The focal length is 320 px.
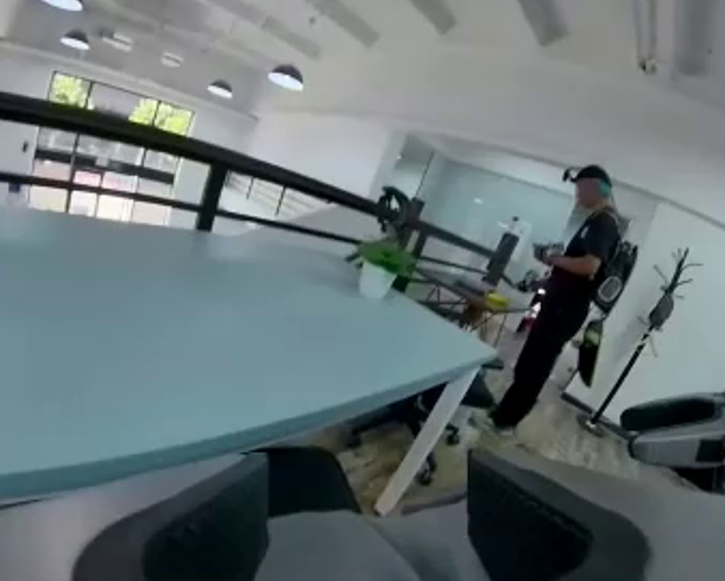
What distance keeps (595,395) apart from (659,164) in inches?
89.06

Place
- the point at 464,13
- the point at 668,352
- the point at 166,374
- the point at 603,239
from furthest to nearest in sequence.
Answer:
the point at 464,13
the point at 668,352
the point at 603,239
the point at 166,374

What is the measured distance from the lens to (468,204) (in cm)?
492.1

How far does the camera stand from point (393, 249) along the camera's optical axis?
0.891 metres

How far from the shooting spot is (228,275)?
71.2 centimetres

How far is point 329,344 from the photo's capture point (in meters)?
0.582

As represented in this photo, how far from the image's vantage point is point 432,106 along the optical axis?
400.2 centimetres

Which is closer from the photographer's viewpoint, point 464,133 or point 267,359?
point 267,359

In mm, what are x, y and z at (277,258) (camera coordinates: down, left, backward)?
(-101, 264, -994)

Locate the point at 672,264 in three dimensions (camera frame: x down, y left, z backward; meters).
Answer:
(-0.237, -2.707, -2.178)

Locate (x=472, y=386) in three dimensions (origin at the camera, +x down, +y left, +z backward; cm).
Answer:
(42.7, -48.6, -135.3)

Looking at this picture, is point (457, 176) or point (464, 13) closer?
point (464, 13)

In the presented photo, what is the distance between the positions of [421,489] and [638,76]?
13.626 ft

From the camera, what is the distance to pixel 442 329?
92.1 centimetres

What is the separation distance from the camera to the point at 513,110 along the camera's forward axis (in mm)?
3272

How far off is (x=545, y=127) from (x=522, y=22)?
1274 millimetres

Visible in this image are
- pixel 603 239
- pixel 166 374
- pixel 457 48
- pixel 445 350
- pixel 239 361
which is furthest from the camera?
pixel 457 48

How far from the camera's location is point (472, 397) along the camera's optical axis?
129.8cm

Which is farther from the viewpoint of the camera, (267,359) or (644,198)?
(644,198)

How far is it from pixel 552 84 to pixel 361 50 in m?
3.240

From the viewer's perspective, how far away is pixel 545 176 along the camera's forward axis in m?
3.949

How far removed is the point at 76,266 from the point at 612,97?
13.734ft

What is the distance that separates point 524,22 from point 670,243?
2.806m
